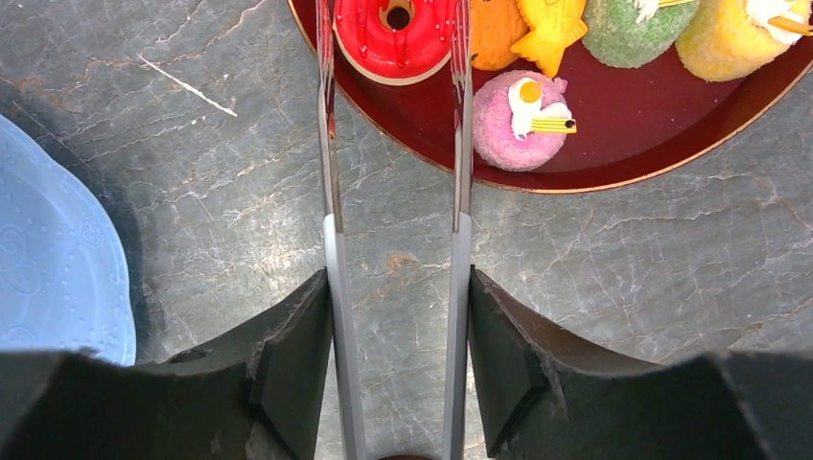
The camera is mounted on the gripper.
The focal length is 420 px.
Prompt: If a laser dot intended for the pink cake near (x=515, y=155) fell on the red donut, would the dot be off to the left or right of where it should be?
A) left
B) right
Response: A

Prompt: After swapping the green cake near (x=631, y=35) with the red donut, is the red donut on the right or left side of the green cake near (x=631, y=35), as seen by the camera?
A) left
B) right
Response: B

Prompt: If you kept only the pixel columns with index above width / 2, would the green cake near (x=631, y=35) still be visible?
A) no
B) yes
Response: B

